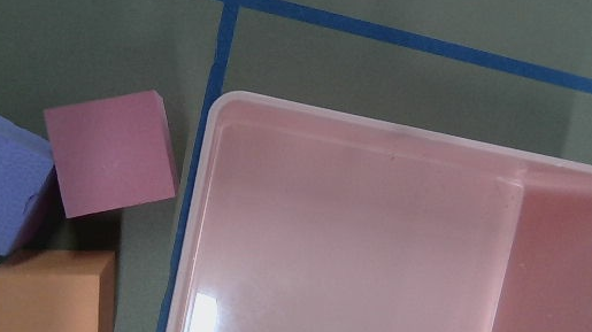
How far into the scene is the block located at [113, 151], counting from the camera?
0.289 meters
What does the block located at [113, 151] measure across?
0.063 meters
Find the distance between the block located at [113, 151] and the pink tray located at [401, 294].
0.222 meters
